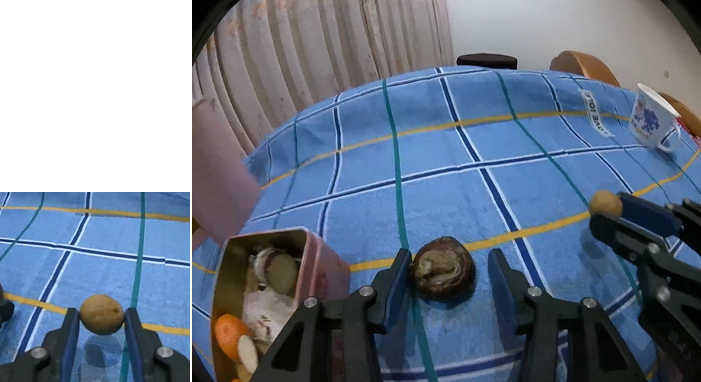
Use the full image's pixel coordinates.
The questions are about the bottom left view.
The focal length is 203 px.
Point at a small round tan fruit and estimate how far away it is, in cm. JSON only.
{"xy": [102, 314], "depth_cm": 11.3}
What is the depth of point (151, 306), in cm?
16.2
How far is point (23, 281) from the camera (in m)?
0.19
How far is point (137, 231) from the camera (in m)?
0.24
